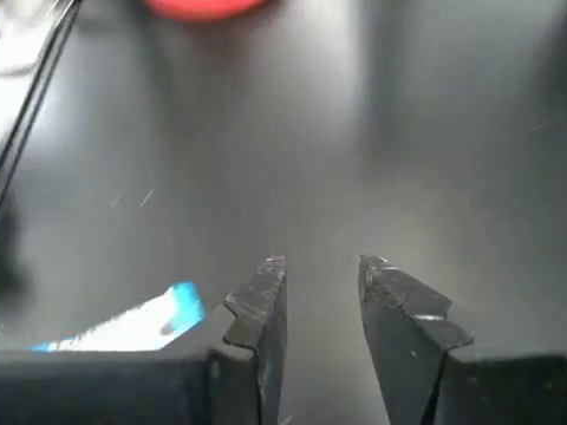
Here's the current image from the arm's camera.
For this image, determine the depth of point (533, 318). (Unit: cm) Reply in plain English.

The camera sees point (533, 318) at a depth of 19.5 cm.

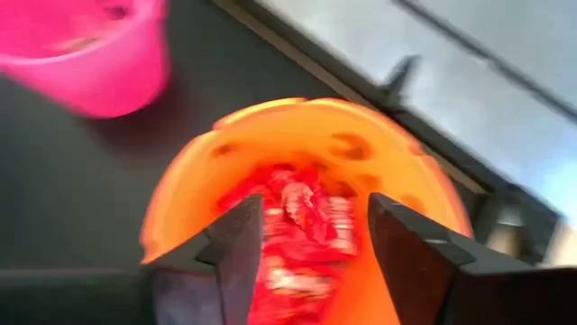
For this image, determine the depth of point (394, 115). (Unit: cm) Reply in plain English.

The camera sees point (394, 115) at a depth of 33.0 cm.

